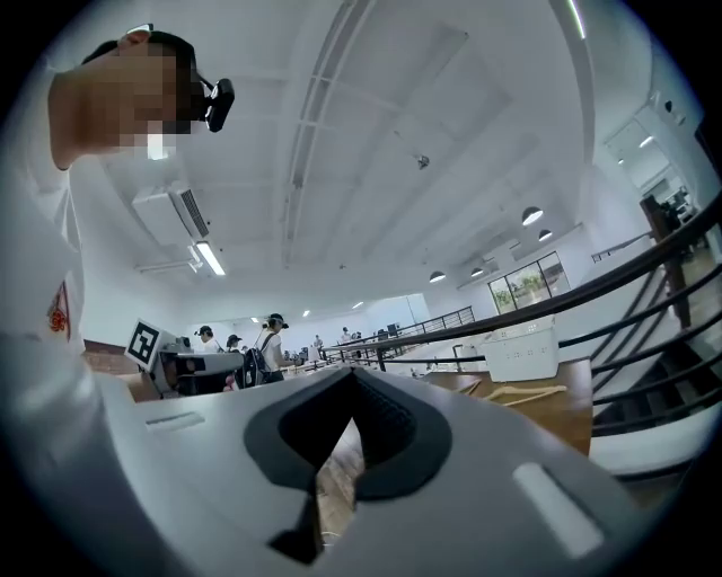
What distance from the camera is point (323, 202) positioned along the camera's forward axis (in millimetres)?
3040

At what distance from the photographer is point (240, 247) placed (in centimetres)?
321.4

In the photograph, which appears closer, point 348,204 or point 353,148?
point 353,148

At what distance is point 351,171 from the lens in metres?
2.550

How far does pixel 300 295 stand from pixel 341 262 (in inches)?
64.89

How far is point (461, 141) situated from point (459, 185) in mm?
1164

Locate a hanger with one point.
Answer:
(538, 392)

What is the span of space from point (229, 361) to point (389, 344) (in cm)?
167.8

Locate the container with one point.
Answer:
[520,352]

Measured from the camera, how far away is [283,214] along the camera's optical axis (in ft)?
9.217

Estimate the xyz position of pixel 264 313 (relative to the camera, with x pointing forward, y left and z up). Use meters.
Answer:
(4.154, 2.458, -0.805)

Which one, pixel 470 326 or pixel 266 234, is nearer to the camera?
pixel 470 326

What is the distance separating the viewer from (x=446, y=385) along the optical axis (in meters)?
0.814

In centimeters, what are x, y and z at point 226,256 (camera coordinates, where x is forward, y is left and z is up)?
(327.2, 296.6, 61.7)

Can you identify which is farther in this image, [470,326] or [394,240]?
[394,240]

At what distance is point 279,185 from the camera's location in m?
2.252

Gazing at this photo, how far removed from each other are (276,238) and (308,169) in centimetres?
180.3

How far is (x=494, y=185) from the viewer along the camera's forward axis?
3122 mm

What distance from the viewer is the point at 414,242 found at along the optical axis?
16.868ft
